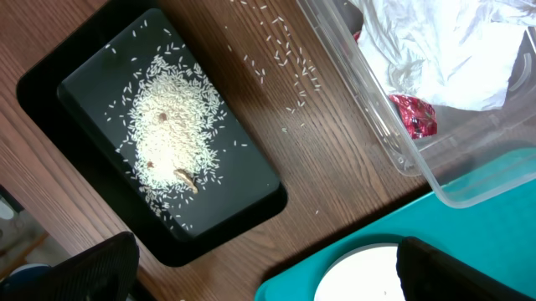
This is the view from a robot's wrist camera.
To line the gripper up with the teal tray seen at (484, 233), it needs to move 275 mm right.
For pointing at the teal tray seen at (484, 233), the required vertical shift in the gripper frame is down.
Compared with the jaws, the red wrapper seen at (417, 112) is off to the right.
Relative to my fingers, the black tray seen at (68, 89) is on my left.
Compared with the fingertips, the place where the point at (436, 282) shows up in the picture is lower.
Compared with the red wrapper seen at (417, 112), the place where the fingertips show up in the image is lower.
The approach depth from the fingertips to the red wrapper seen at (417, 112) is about 201 mm.
